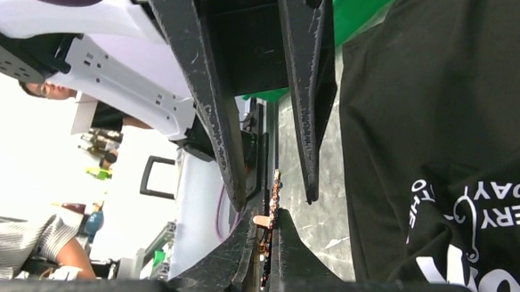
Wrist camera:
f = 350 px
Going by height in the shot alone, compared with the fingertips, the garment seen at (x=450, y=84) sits higher.
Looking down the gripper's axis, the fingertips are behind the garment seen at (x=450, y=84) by 16.7 cm.
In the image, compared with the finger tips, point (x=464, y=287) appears lower.
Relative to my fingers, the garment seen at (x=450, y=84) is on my right.
